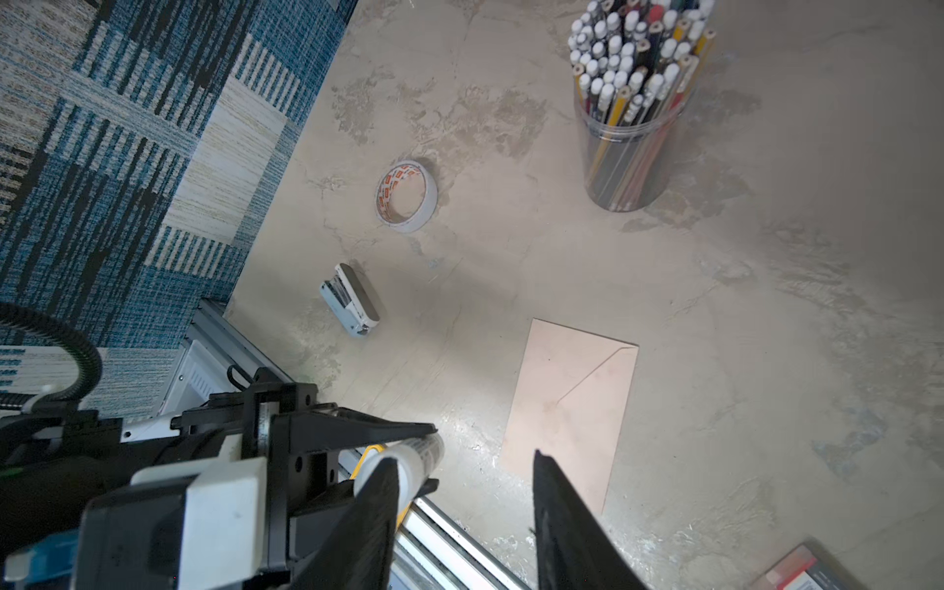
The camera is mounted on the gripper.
Is the gripper's aim off the tape roll located at [404, 168] by no more than 50 millimetres?

No

The small stapler located at [342, 291] sits on which side of the fingers, left or right?

Left

Which way is the envelope located at [572, 392], left or right of the gripper jaws?

Right

fingertips to the tape roll located at [404, 168], forward component along the tool axis only? Write numbers in words.

Four hundred thirty-four millimetres

